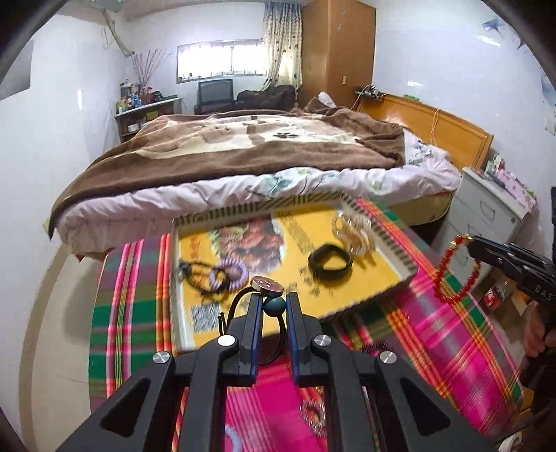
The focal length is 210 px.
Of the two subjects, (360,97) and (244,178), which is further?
(360,97)

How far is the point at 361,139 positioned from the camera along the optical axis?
1.118m

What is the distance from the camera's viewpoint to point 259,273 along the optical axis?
0.945ft

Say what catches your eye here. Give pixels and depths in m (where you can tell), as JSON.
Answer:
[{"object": "bed", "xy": [243, 149], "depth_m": 0.821}, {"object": "yellow tray", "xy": [389, 274], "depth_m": 0.296}, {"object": "purple coil band", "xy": [229, 273]}, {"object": "black cord necklace", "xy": [274, 308]}, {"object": "black band", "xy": [330, 261]}]

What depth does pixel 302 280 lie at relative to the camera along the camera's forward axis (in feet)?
0.927

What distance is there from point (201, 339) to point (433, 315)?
12.54 inches

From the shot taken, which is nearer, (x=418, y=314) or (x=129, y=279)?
(x=418, y=314)

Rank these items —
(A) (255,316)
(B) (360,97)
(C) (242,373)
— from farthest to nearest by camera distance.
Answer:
(B) (360,97) > (A) (255,316) > (C) (242,373)

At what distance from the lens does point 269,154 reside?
0.794 metres

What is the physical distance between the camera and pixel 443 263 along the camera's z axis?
6.34 inches

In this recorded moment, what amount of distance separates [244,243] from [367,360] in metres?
0.280

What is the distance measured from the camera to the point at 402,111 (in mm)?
1305

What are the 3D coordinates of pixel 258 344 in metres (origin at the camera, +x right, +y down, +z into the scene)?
(-0.007, 0.042, 0.082)

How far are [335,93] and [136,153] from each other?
6.313 feet

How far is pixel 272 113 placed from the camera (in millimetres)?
1685

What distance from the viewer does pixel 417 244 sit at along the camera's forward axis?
0.352 metres

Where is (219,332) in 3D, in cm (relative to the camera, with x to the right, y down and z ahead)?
(-6.3, 10.1, 22.0)

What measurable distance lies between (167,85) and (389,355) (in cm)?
297.7
